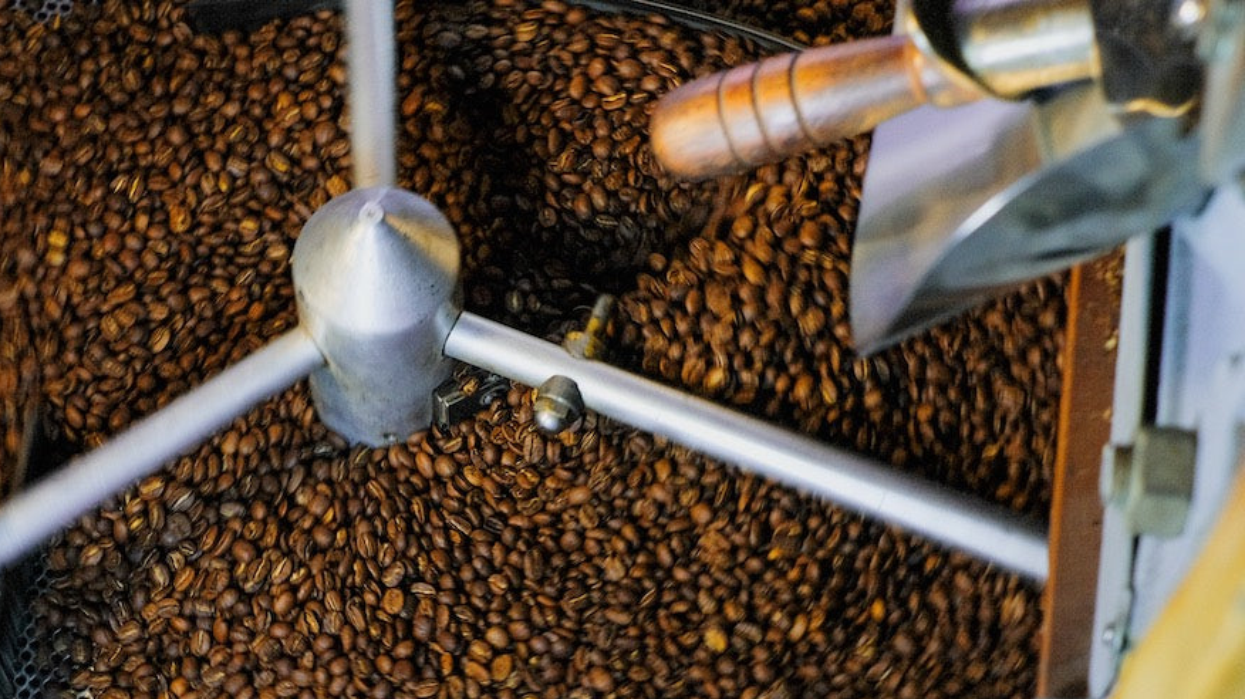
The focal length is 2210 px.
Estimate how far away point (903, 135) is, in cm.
63.8
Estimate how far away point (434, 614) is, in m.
0.906
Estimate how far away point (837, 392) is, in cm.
89.6
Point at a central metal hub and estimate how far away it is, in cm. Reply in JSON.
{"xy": [378, 310], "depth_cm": 80.6}
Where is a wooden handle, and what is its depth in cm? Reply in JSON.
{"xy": [795, 104], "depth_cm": 65.4}
